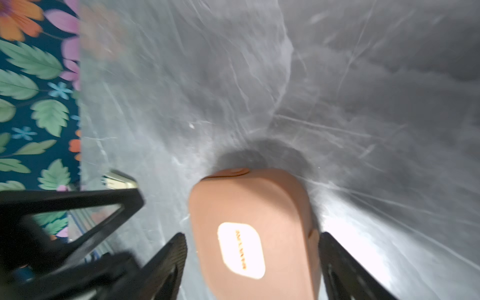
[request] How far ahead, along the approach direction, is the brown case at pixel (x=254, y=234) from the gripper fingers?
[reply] 1.9 cm
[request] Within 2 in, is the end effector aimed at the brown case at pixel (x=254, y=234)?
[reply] yes
